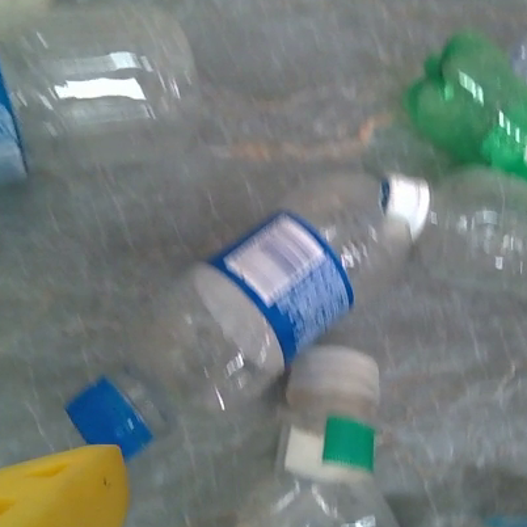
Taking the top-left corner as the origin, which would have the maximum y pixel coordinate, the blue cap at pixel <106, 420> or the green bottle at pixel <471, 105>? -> the blue cap
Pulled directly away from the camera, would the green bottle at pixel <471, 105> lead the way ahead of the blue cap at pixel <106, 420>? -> yes
